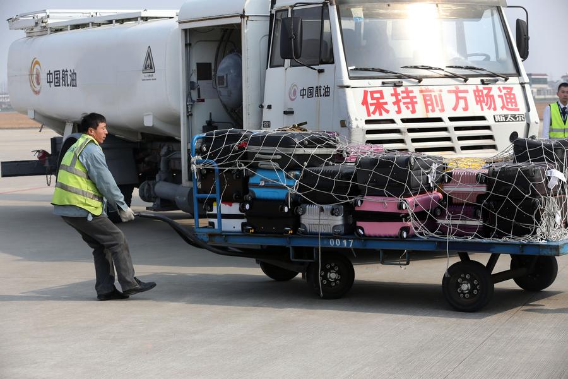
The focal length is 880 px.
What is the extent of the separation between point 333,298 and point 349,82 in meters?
2.81

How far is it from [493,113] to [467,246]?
3285 mm

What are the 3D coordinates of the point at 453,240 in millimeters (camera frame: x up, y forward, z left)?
(-437, 7496, -1440)

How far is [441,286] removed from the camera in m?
8.76

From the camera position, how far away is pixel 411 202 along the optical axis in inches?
299

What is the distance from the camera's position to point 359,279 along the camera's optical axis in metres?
9.35

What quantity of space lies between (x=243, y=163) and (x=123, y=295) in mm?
1738

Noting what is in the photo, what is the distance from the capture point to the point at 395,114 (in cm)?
987

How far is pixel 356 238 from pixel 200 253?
417cm

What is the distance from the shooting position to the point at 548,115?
11641mm

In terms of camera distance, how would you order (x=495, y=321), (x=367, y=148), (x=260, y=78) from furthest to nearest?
(x=260, y=78) → (x=367, y=148) → (x=495, y=321)

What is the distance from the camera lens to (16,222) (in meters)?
15.3

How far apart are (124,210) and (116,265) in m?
0.53

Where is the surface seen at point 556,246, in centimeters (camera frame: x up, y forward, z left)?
(-46, 715, -221)

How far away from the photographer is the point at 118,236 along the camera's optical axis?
27.7 feet

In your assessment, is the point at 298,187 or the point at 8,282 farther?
the point at 8,282

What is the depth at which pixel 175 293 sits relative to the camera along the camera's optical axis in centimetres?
877

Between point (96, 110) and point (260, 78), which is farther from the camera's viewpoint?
point (96, 110)

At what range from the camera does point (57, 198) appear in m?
8.44

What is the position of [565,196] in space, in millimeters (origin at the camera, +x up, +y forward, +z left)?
(-64, 7727, -2462)

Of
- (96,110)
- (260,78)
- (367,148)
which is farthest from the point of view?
(96,110)

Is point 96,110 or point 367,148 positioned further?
point 96,110

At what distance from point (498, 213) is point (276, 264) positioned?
2279mm
